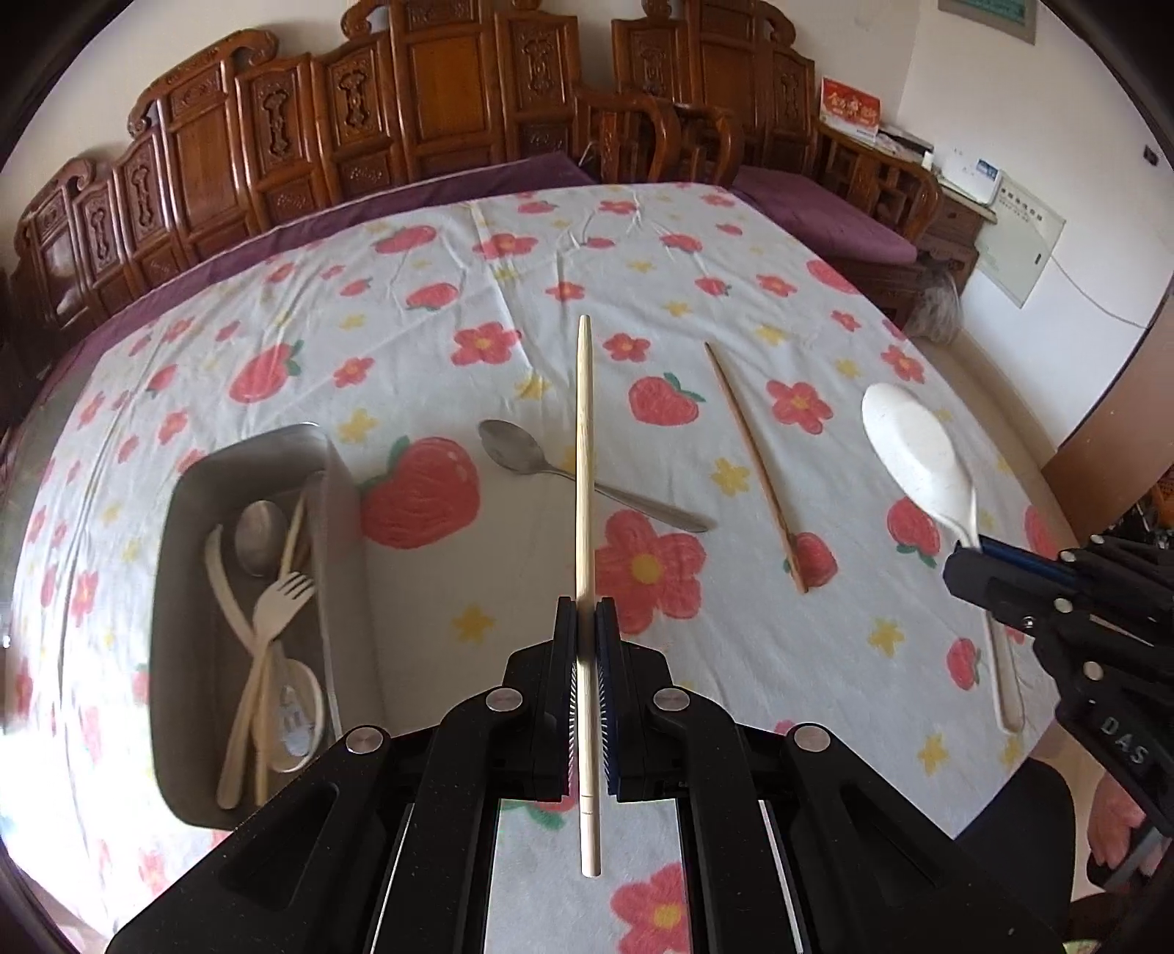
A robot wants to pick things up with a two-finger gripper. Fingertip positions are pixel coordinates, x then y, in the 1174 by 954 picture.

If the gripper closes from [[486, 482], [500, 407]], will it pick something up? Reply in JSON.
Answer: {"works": true}

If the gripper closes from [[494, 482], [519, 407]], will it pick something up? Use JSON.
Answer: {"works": true}

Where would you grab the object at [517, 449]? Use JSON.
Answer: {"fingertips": [[500, 472], [508, 415]]}

